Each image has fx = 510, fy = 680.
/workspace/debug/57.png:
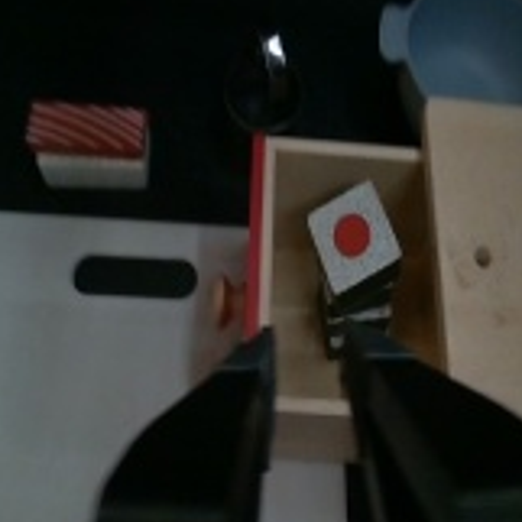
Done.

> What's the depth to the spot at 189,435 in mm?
87
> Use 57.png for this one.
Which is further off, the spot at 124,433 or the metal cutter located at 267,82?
metal cutter located at 267,82
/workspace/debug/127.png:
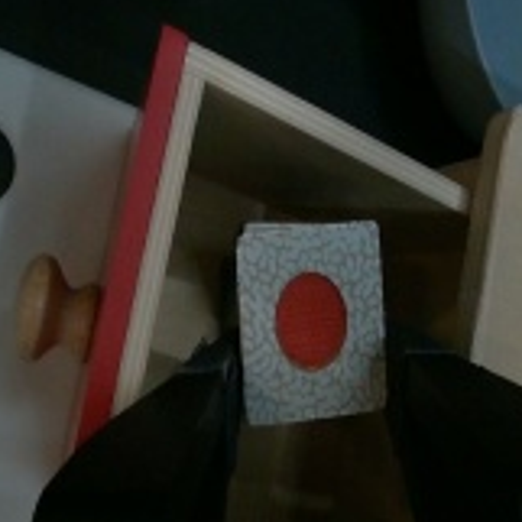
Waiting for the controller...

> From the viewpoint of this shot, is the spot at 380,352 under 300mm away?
Yep
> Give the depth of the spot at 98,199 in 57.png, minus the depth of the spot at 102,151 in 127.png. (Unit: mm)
120
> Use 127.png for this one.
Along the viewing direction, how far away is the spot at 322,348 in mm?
126
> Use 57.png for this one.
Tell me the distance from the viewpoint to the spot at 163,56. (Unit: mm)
364
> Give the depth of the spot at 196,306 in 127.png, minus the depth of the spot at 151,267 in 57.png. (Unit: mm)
-100
